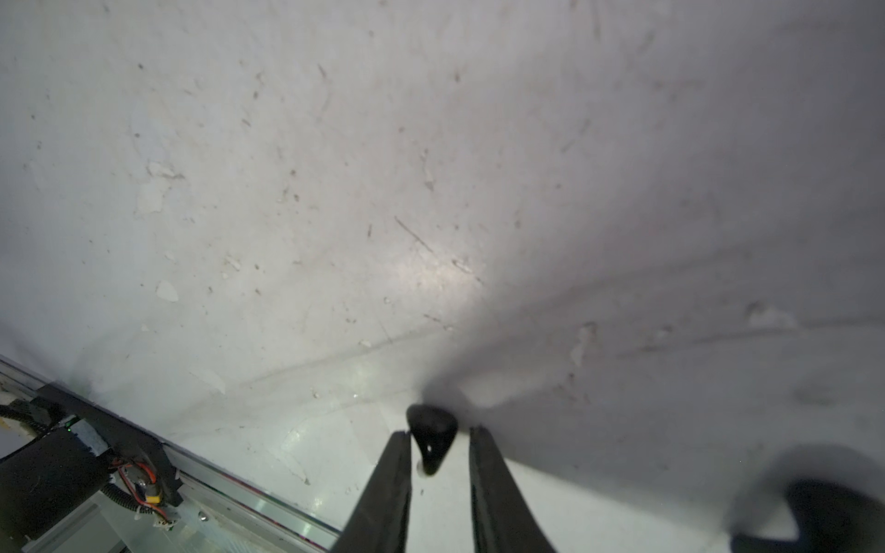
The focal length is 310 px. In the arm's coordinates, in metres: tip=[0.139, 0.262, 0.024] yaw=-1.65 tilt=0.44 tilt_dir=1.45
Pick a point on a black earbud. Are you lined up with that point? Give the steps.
Black earbud: pixel (433, 441)
Where the gripper would land: (436, 437)
Error right in the image ≈ -0.001 m
Error up in the image ≈ -0.001 m
Image right, in the arm's axes = (cos(yaw), sin(yaw)) = (cos(-1.65), sin(-1.65)) = (-0.079, -0.997)
Image up, in the arm's axes = (-sin(yaw), cos(yaw)) = (0.997, -0.079)
Move = error right × image right + error up × image up = -0.001 × (-0.079, -0.997) + (-0.001) × (0.997, -0.079) = (-0.001, 0.001) m
Goal = tip + move = (0.139, 0.262) + (-0.001, 0.001) = (0.138, 0.263) m
Length of the move = √((-0.001)² + 0.001²) = 0.001 m
Lined up (within 0.02 m)? 0.001 < 0.02, so yes
